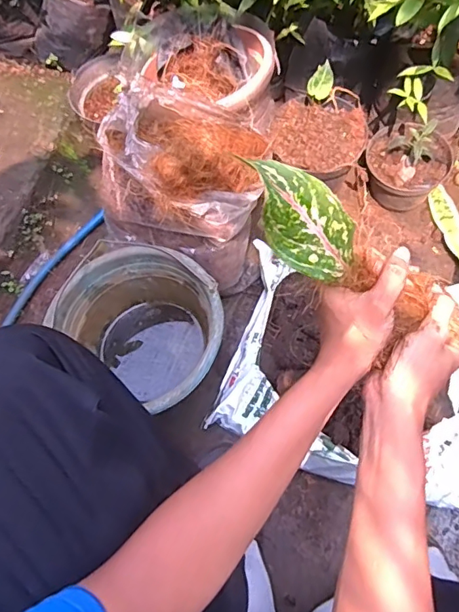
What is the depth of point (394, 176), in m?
0.809
